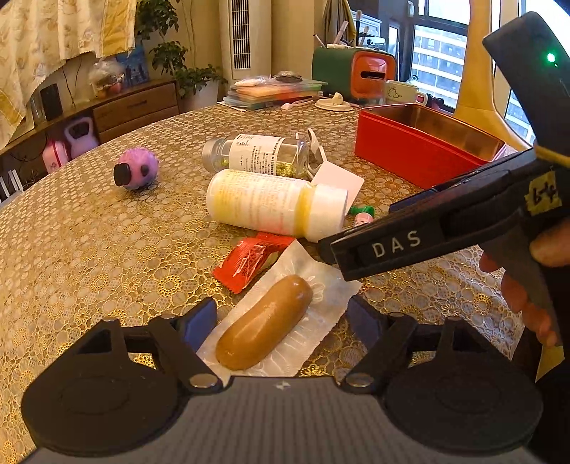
Can you tell me whether the spot at x=172, y=49 or the spot at x=379, y=287 is closer to the camera? Reply in plain English. The spot at x=379, y=287 sits closer.
If you measured straight from the spot at x=419, y=433 to the spot at x=139, y=80 with a ruler, what would you get? Reply in plain English. Just about 1.941 metres.
closer one? the spot at x=139, y=80 / the spot at x=419, y=433
Reply in plain English. The closer one is the spot at x=419, y=433.
Between the spot at x=124, y=231 and the spot at x=403, y=377, which is nearer the lens? Reply in plain English. It looks like the spot at x=403, y=377 is nearer.
What's the distance from my viewpoint to the spot at x=98, y=302? Reply in plain English. About 0.164 metres.
